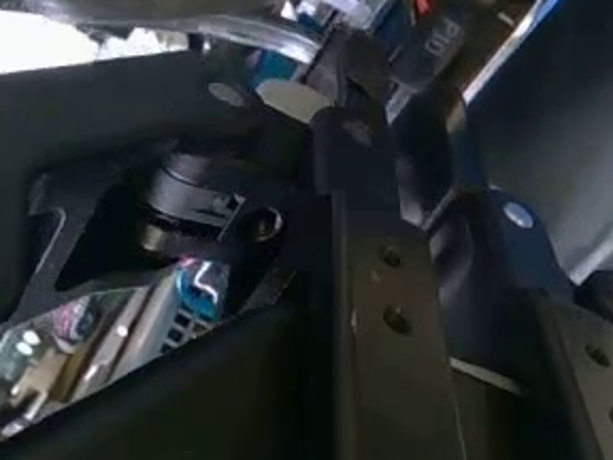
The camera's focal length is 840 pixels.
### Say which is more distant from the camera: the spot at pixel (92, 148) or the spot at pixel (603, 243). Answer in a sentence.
The spot at pixel (603, 243) sits farther back.

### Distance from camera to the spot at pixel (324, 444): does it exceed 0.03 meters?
Yes

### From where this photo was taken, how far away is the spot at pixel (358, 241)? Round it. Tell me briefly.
About 0.09 meters.

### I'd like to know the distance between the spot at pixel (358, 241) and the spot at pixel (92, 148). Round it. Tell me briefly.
Roughly 0.03 meters in a straight line.

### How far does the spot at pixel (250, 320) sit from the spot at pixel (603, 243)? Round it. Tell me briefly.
Roughly 0.12 meters in a straight line.

